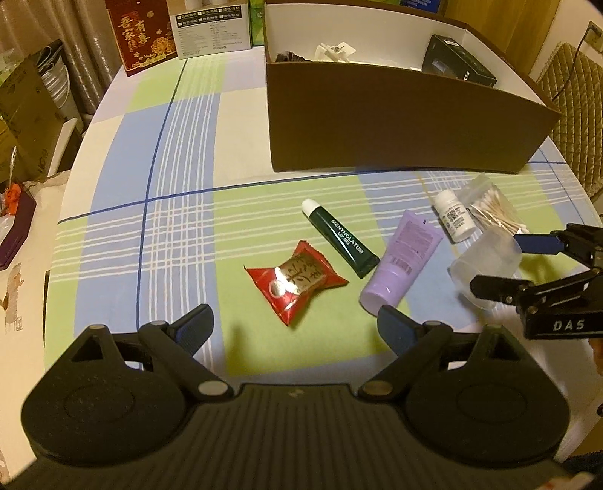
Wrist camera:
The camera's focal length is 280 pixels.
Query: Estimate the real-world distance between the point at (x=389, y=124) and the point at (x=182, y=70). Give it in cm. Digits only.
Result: 35.5
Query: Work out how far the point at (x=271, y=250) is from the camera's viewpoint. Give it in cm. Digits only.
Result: 23.5
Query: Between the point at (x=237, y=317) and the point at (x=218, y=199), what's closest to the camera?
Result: point at (x=237, y=317)
